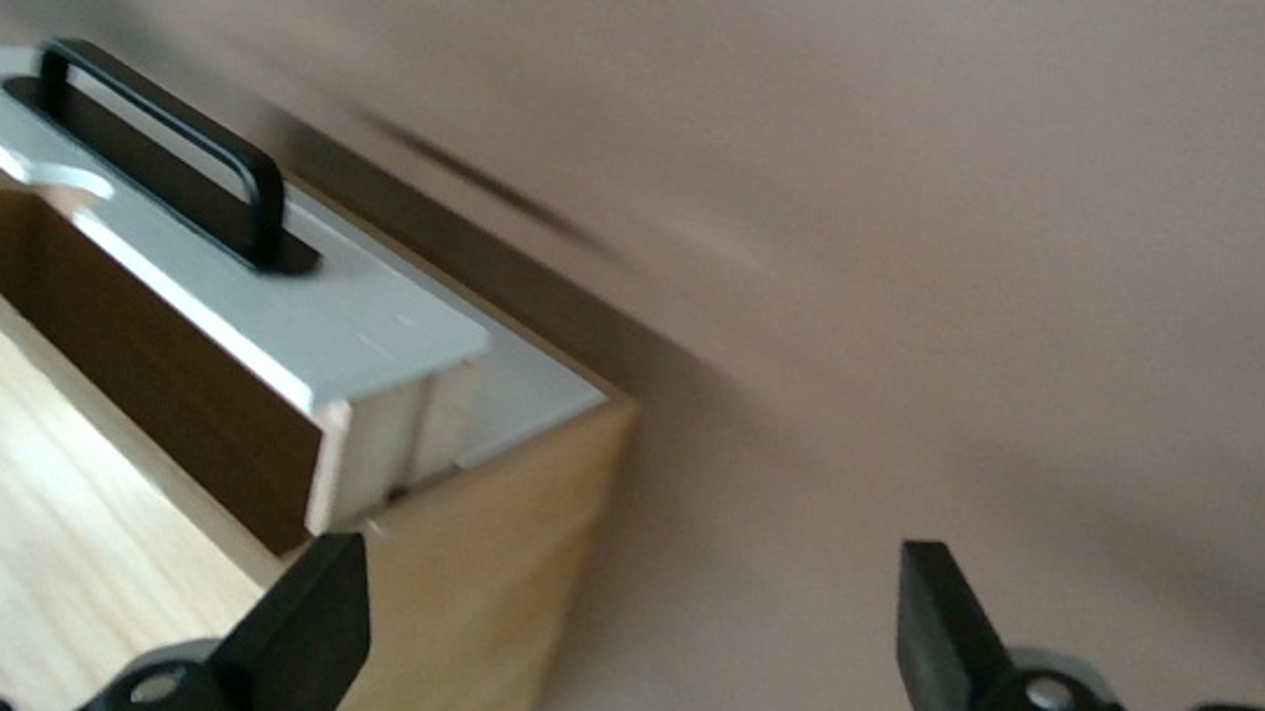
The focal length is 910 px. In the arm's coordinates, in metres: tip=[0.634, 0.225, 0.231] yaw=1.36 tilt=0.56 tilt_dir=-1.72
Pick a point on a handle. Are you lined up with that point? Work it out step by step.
Handle: pixel (251, 230)
Where the gripper would land: (966, 308)
Offset right in the image ≈ -0.230 m
Offset up in the image ≈ 0.034 m
Image right, in the arm's axes = (cos(yaw), sin(yaw)) = (cos(1.36), sin(1.36)) = (0.209, 0.978)
Image up, in the arm's axes = (-sin(yaw), cos(yaw)) = (-0.978, 0.209)
Move = offset right × image right + offset up × image up = -0.230 × (0.209, 0.978) + 0.034 × (-0.978, 0.209) = (-0.081, -0.218) m
Goal = tip + move = (0.634, 0.225) + (-0.081, -0.218) = (0.553, 0.007) m
Distance to move = √((-0.081)² + (-0.218)²) = 0.233 m
Lined up (within 0.02 m)? 0.233 ≥ 0.02, so no
